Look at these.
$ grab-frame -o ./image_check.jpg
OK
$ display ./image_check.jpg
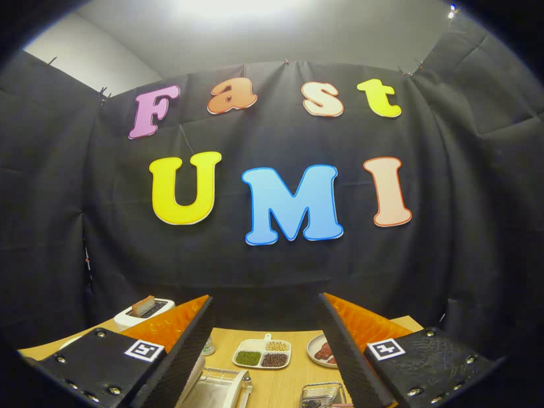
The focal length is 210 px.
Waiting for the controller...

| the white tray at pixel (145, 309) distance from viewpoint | 46cm |
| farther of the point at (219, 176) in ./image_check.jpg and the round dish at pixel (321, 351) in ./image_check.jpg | the point at (219, 176) in ./image_check.jpg |
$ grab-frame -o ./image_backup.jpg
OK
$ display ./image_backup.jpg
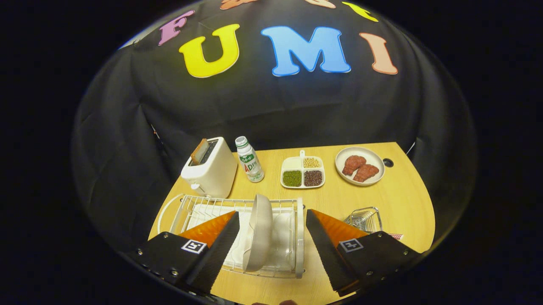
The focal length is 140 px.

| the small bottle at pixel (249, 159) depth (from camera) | 43cm |
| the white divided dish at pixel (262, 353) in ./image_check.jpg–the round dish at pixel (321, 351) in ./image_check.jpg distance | 17cm |
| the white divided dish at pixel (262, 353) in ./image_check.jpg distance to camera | 46cm |
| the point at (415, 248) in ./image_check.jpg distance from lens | 70cm |
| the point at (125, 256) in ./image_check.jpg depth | 74cm |
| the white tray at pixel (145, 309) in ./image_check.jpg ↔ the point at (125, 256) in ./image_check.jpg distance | 40cm |
